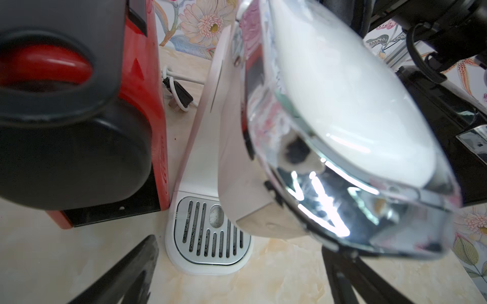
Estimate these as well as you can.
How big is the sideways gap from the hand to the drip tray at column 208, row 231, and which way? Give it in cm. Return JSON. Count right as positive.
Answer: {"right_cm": -4.2}
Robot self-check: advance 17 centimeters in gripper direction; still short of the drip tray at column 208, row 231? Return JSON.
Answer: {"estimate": false}
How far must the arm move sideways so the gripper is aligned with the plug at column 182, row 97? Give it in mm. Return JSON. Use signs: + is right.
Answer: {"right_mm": -110}
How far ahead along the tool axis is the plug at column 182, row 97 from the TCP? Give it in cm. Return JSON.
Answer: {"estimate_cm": 26.2}
